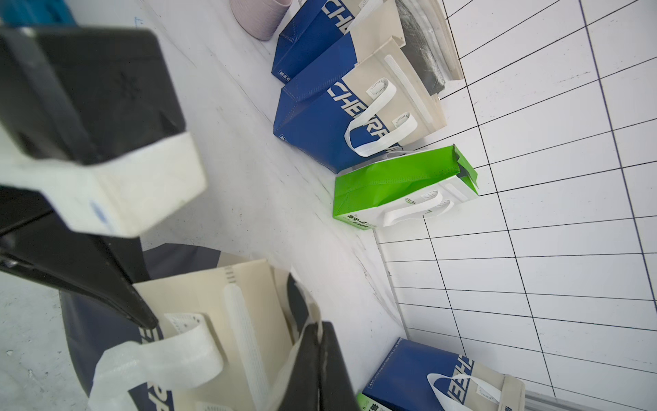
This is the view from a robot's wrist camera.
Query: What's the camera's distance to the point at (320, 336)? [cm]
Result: around 8.4 centimeters
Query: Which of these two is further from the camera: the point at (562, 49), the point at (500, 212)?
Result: the point at (500, 212)
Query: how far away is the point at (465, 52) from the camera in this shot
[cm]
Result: around 45.7 centimeters
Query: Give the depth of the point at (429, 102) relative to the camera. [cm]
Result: around 37.5 centimeters
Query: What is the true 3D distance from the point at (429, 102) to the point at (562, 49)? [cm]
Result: around 23.6 centimeters
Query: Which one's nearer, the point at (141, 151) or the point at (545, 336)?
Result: the point at (141, 151)
